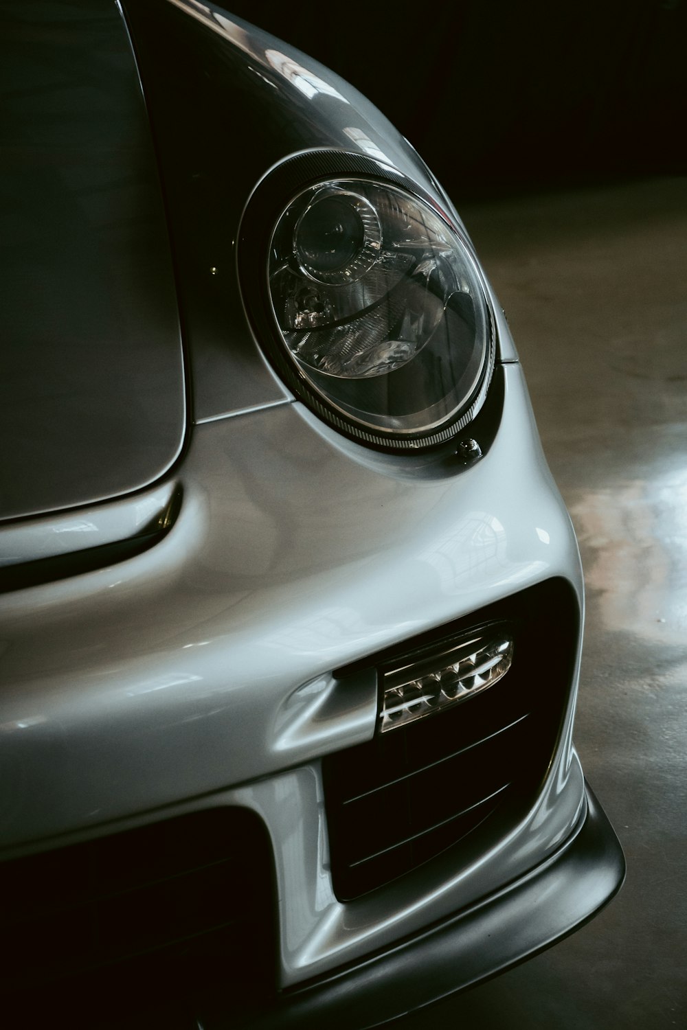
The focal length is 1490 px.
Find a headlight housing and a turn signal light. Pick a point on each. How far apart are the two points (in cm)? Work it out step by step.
Headlight housing: pixel (367, 302), depth ≈ 138.7 cm
Turn signal light: pixel (444, 679), depth ≈ 128.1 cm
Offset across the image ≈ 34.6 cm
Depth offset = 138.7 - 128.1 = 10.6 cm
Distance = √(offset across the image² + depth offset²) = √(34.6² + 10.6²) = 36.2 cm
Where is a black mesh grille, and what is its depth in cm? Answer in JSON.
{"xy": [453, 750], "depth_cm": 130.4}
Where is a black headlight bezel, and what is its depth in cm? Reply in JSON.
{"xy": [262, 300], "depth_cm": 134.1}
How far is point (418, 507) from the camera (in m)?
1.25
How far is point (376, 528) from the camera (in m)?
1.23
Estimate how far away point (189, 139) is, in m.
1.45
